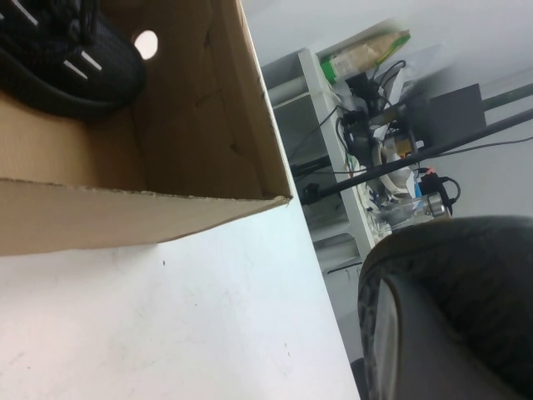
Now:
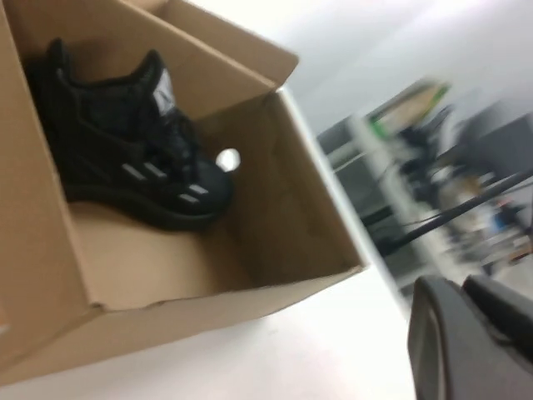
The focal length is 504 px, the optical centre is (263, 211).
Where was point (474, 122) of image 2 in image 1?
[423, 84]
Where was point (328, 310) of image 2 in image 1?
[240, 248]
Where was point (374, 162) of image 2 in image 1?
[317, 105]
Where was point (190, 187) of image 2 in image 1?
[81, 54]
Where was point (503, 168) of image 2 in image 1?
[439, 137]
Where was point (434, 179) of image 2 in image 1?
[374, 135]
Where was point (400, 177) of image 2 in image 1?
[341, 126]
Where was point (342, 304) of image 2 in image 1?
[257, 244]
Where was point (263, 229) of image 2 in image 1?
[175, 137]
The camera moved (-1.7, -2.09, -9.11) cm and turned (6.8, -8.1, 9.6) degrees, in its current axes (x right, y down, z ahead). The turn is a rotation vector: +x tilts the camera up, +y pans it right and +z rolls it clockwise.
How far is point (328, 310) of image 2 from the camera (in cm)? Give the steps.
In image 1: (240, 248)
Lens distortion: small
Corrected for the turn = (240, 248) rotated by (-6.8, 8.1, -9.6) degrees = (323, 306)
Shift in x = 323 - 328 = -5 px, too small to triangulate
Estimated depth: about 62.8 cm
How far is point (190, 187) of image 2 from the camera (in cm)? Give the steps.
In image 1: (81, 54)
Lens distortion: small
Corrected for the turn = (81, 54) rotated by (-6.8, 8.1, -9.6) degrees = (144, 147)
Shift in x = 144 - 190 = -46 px
Pixels from centre = 144 - 263 = -119 px
Depth = (focal length * move right - pixels from centre * move ahead) / shift = (504 * (-1.7) - (-119) * (-9.11)) / (-46) = (-856.8 - 1084.09) / (-46) = -1940.89 / (-46) = 42.2 cm
